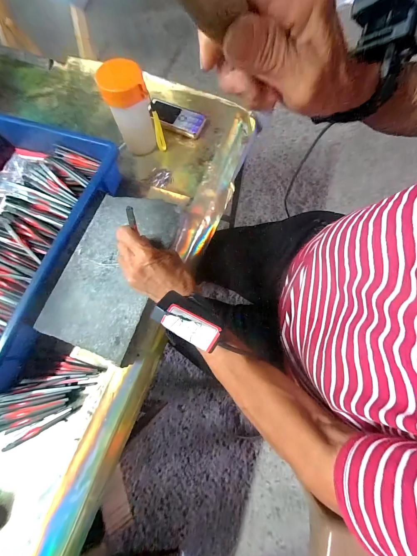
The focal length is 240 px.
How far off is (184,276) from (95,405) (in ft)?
0.77

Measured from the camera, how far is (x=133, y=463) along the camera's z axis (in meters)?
0.75

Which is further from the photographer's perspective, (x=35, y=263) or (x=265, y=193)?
(x=265, y=193)

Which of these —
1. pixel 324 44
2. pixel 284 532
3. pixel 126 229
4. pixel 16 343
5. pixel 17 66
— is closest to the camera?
pixel 324 44

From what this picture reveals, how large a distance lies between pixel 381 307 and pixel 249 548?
35.36 inches

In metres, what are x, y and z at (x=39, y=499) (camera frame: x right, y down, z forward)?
(-0.217, 0.284, 0.307)

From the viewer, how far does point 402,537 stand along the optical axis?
0.441 ft

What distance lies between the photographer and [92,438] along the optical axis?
0.33m

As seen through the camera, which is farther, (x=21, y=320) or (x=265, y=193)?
(x=265, y=193)

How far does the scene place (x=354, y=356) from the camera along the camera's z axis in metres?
0.21

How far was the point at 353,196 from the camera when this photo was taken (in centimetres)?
106.4

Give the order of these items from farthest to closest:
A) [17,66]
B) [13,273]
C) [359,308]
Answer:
[17,66], [13,273], [359,308]

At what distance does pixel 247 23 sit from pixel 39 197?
39.3cm

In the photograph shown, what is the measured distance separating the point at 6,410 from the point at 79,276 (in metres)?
0.20

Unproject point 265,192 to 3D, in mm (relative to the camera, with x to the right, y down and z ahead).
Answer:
(255, -387, 1078)

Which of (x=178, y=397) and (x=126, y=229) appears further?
(x=178, y=397)

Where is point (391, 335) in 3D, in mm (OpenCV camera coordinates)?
(138, 43, 180)

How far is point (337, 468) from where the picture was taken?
0.585ft

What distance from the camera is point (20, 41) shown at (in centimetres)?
88.0

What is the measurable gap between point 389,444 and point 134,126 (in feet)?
1.82

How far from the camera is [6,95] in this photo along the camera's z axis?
1.756ft

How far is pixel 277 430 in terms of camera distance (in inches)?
8.75

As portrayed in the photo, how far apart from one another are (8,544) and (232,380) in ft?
1.14
